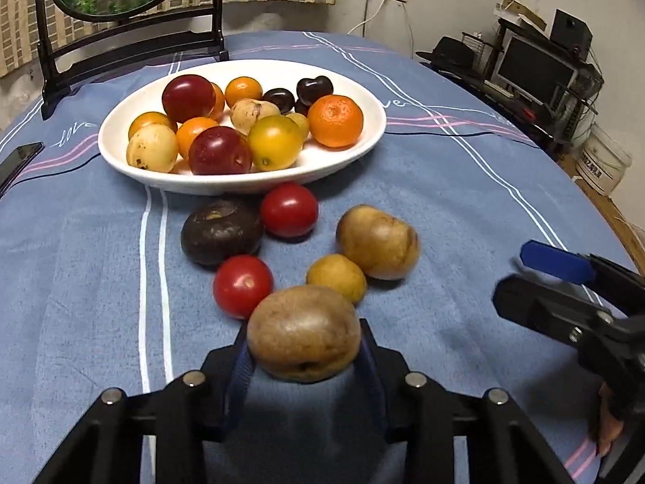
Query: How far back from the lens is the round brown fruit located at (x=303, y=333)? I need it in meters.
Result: Looks like 0.087m.
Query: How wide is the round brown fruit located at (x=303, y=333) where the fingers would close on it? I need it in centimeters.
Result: Roughly 4.0cm.
